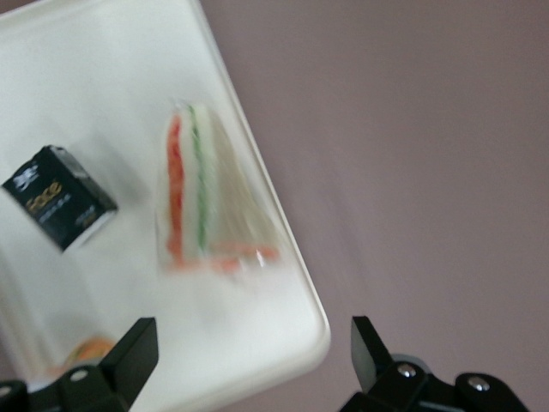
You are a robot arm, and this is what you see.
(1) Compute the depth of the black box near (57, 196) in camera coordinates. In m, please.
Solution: I'd estimate 0.264m.
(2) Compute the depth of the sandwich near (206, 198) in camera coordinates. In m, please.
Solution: I'd estimate 0.241m.
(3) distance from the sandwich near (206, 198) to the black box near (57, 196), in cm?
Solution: It's about 12.7cm.
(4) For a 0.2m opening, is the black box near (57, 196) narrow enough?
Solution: Yes.
